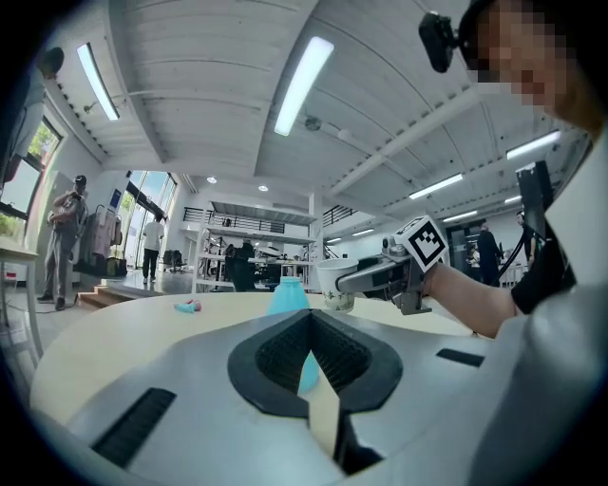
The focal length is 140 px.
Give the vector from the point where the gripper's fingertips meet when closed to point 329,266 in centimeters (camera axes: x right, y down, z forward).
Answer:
(3.5, -0.6, 16.1)

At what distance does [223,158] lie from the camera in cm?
237.8

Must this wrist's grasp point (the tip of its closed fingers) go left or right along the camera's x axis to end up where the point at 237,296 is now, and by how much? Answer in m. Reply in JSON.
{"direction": "left", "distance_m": 0.348}

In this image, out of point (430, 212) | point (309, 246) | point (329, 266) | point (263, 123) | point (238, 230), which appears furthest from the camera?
point (430, 212)

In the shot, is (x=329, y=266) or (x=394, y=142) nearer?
(x=329, y=266)

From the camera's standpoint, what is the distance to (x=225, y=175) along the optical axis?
2513 millimetres

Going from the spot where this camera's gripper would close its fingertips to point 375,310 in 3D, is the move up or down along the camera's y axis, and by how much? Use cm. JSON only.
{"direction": "down", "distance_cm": 19.7}

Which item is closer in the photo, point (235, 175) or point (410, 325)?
point (410, 325)

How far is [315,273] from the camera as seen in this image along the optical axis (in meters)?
2.868

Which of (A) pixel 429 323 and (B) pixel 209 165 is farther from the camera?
(B) pixel 209 165

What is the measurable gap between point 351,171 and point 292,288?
3147mm

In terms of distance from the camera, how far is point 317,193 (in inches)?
128.49

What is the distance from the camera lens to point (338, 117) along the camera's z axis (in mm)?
1593

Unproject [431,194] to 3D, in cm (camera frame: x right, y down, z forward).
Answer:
(338.2, -129.8, 305.3)

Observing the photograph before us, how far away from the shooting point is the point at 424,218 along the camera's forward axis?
0.614ft

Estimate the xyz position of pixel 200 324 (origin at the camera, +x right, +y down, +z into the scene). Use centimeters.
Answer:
(-25.6, 20.0, 27.1)

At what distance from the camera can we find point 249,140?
1.987m

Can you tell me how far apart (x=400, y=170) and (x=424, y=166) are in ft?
1.683

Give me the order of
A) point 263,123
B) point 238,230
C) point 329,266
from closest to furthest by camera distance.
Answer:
1. point 329,266
2. point 263,123
3. point 238,230

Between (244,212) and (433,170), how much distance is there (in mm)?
3901

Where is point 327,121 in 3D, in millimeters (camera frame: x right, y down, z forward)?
(290, -1721, 1688)

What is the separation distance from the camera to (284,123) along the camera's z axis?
140.6cm

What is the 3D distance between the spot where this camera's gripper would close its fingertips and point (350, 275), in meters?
0.115

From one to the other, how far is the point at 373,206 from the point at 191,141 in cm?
474.7

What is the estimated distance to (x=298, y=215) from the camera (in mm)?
2572

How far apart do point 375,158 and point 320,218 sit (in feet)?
5.267

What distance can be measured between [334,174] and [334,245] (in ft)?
10.789
